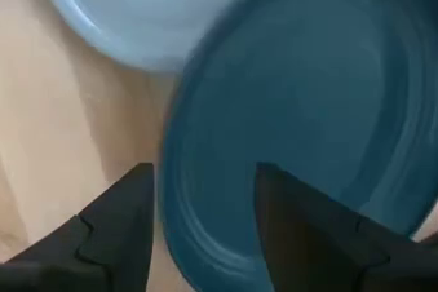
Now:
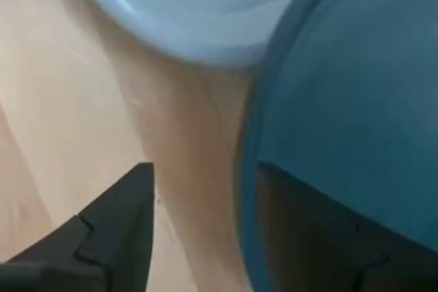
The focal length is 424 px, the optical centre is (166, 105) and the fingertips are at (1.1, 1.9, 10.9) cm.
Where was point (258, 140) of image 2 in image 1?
[181, 133]
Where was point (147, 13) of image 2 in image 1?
[102, 27]
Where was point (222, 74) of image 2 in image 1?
[161, 77]
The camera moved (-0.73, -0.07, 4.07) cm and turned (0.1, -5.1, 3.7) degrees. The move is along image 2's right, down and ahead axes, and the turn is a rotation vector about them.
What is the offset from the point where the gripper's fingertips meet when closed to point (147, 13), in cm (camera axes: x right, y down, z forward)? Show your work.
Match in image 1: (102, 27)
Lens distortion: small
With the camera's turn undone = (102, 27) rotated by (-0.1, 5.1, -3.7) degrees = (135, 32)
Disparity in y = 32 - 13 = 19 px
Pixels from centre = 32 - 105 = -73 px
Depth = (focal length * move down - pixels from centre * move ahead) / disparity = (424 * (-0.07) - (-73) * 4.07) / 19 = (-29.68 - (-297.11)) / 19 = 267.43 / 19 = 14.1 cm
Right of the camera = (x - centre x) * depth / focal length = (147 - 166) * 14.1 / 424 = -0.6 cm
Down from the camera = (y - centre y) * depth / focal length = (13 - 105) * 14.1 / 424 = -3.1 cm
From the fingertips = (right, down, depth) - fingertips = (-0.6, -3.1, 14.1) - (1.1, 1.9, 10.9) = (-1.7, -5.0, 3.2) cm
Is that point where the fingertips would close? no
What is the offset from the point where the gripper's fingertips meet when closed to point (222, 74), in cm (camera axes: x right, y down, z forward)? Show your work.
Match in image 1: (161, 77)
Lens distortion: small
With the camera's turn undone = (161, 77) rotated by (-0.1, 5.1, -3.7) degrees = (197, 77)
Disparity in x = 197 - 222 = -25 px
Pixels from centre = 197 - 166 = 31 px
Depth = (focal length * move right - pixels from centre * move ahead) / disparity = (424 * (-0.73) - 31 * 4.07) / (-25) = (-309.52 - 126.17) / (-25) = -435.69 / (-25) = 17.4 cm
Right of the camera = (x - centre x) * depth / focal length = (222 - 166) * 17.4 / 424 = 2.3 cm
Down from the camera = (y - centre y) * depth / focal length = (74 - 105) * 17.4 / 424 = -1.3 cm
From the fingertips = (right, down, depth) - fingertips = (2.3, -1.3, 17.4) - (1.1, 1.9, 10.9) = (1.2, -3.2, 6.5) cm
Is that point where the fingertips would close? no
